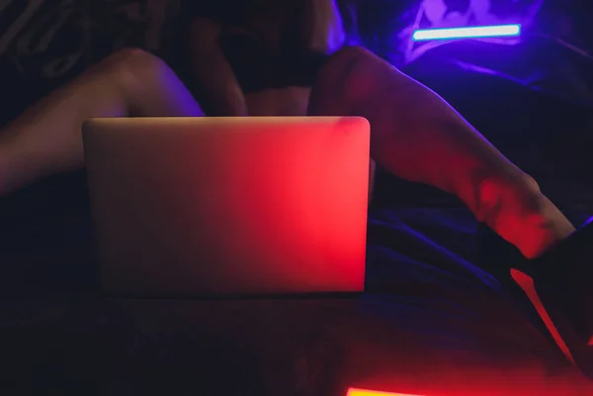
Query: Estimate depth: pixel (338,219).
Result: roughly 36.5 inches
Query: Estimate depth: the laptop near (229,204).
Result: roughly 36.5 inches
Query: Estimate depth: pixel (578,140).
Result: roughly 58.3 inches
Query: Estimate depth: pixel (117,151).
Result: roughly 36.1 inches
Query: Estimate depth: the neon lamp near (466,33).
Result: roughly 63.6 inches
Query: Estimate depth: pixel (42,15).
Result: roughly 62.0 inches
